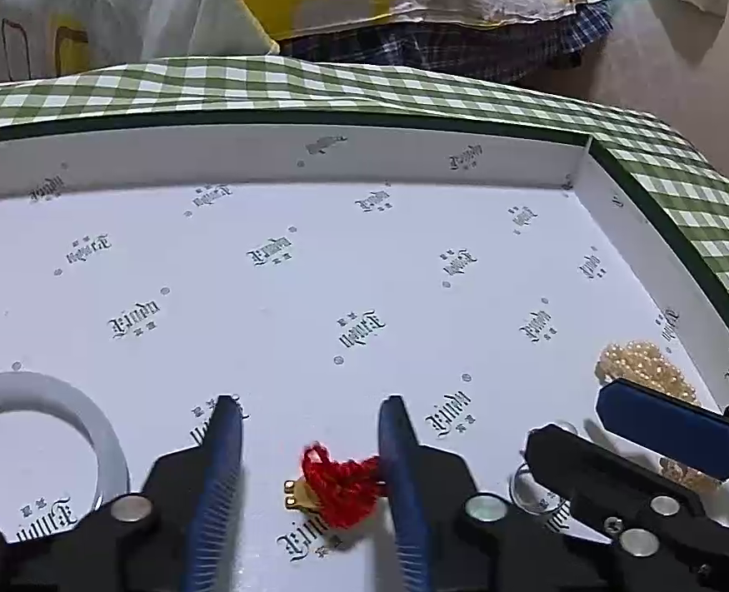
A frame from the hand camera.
Q: Report the depth value at the surface at 69,191.
A: About 196 millimetres
Q: Is the surface at 15,193 at a shallower depth than the surface at 140,344? Write 1 for yes and 0 for no.
A: 0
Q: Quick one: how much further out is the surface at 200,497 than the surface at 97,574?
A: About 23 millimetres
Q: Report the point-to-point distance between the surface at 97,574 and the surface at 69,191.
A: About 186 millimetres
Q: Give me the depth of the surface at 9,185.
A: About 184 millimetres
Q: Find the depth of the surface at 86,246.
A: About 177 millimetres
